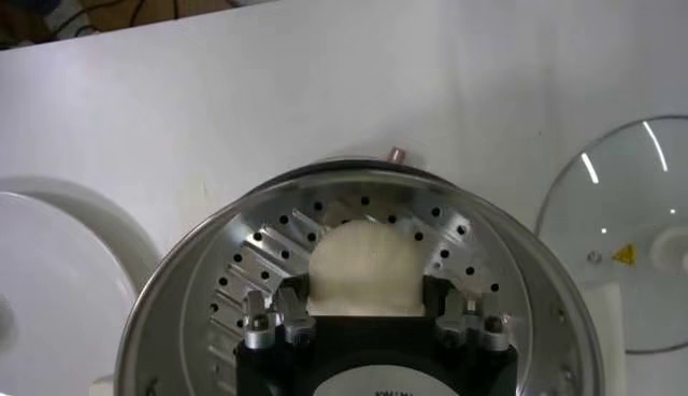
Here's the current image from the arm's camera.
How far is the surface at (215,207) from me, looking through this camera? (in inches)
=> 16.2 inches
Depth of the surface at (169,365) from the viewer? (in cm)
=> 26.4 centimetres
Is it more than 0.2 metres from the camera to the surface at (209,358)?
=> yes
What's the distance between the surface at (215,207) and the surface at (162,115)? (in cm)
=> 11.7 centimetres
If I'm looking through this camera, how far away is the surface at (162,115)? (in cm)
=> 39.7 centimetres
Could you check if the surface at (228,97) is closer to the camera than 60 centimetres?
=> yes
